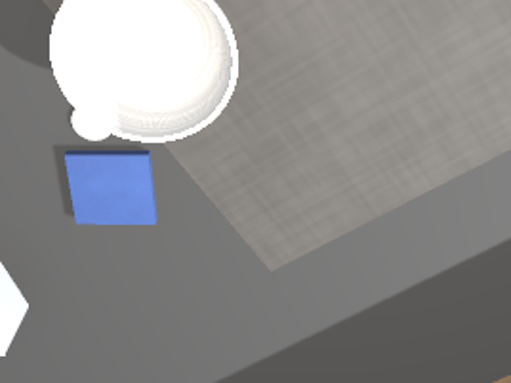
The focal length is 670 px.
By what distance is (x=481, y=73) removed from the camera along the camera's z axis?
376mm

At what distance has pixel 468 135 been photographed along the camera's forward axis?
399mm

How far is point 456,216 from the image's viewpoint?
43.3 cm

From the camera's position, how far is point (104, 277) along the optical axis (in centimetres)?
47.5

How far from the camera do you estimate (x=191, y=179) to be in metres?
0.427

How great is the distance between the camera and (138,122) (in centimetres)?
37.5
